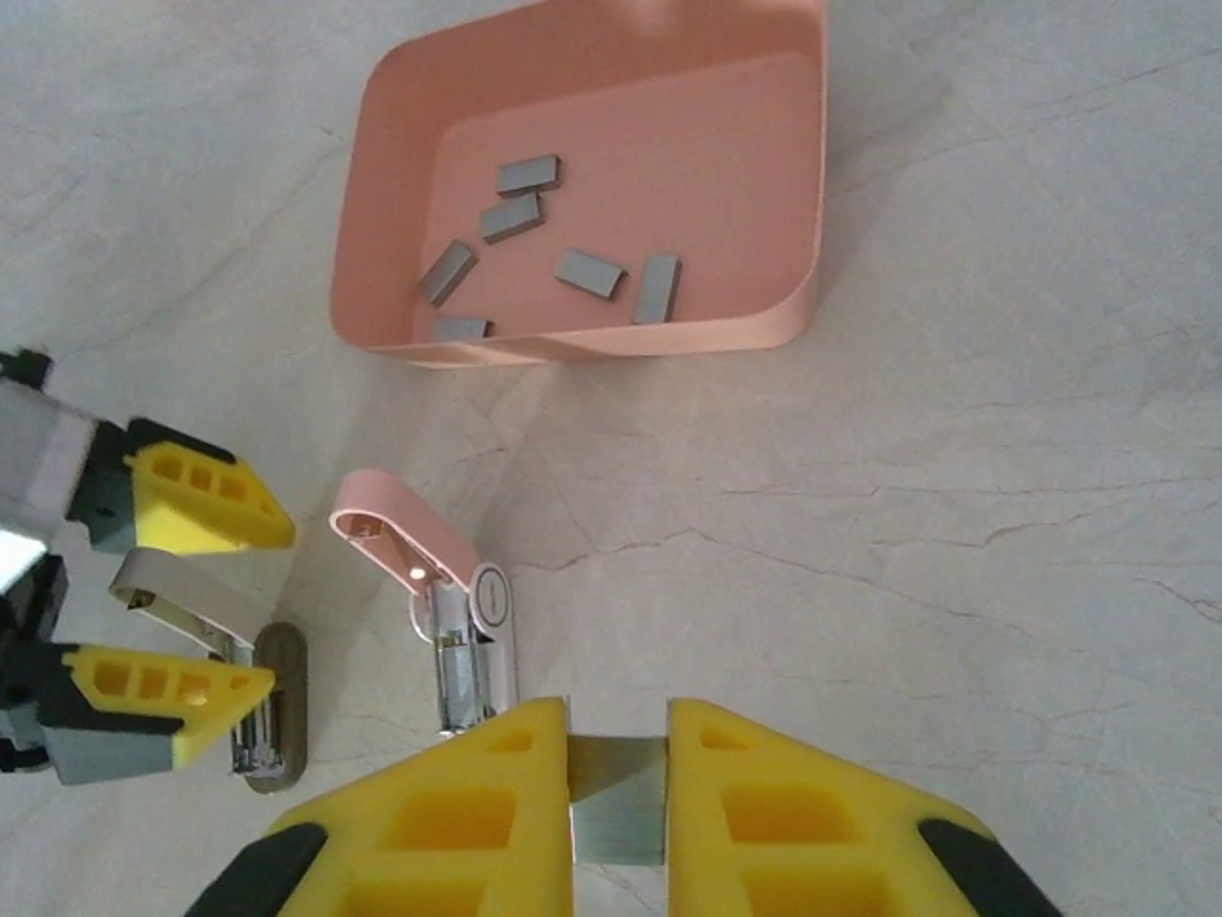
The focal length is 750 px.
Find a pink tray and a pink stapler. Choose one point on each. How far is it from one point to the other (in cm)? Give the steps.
Pink tray: at (680, 109), depth: about 28.8 cm
Pink stapler: at (461, 606), depth: about 26.2 cm
Gap in the image plane: about 20.3 cm
Depth gap = 28.8 - 26.2 = 2.6 cm
Total distance = sqrt(gap in the image plane^2 + depth gap^2) = sqrt(20.3^2 + 2.6^2) = 20.5 cm
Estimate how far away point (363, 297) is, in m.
0.293
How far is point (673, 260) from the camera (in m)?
0.272
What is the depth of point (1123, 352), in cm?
21.6
